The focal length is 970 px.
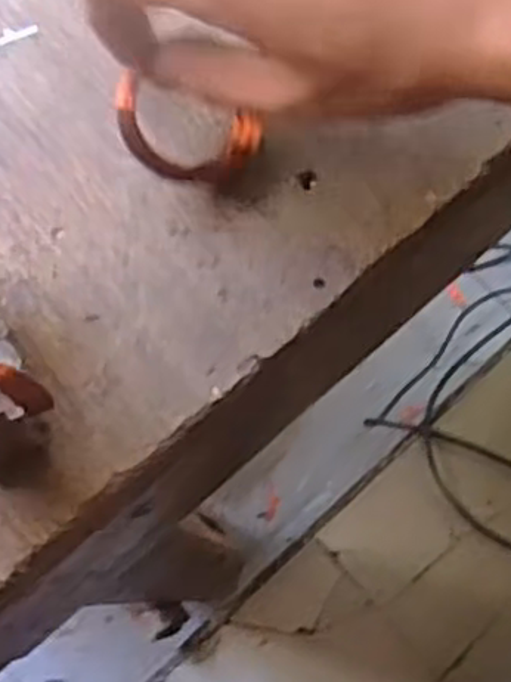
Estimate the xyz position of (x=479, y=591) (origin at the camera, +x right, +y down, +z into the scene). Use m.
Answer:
(0.181, 0.201, 0.780)

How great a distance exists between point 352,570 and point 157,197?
513 mm

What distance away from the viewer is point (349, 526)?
0.80 m

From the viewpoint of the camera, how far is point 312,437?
0.98 metres

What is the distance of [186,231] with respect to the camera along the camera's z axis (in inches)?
13.79

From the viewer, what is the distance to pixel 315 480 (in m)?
0.98

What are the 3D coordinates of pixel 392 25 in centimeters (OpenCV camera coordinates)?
(3.6, -8.4, 25.2)

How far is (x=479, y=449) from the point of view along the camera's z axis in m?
0.80

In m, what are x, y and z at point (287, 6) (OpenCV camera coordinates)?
(0.009, -0.091, 0.261)

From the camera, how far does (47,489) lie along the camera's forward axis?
0.34 m

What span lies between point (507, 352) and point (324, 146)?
53.5cm

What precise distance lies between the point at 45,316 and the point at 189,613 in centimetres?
58.3

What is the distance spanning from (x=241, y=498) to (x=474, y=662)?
0.946ft

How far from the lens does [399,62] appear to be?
258 mm

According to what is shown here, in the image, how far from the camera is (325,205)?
349 mm

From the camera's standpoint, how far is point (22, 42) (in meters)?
0.38
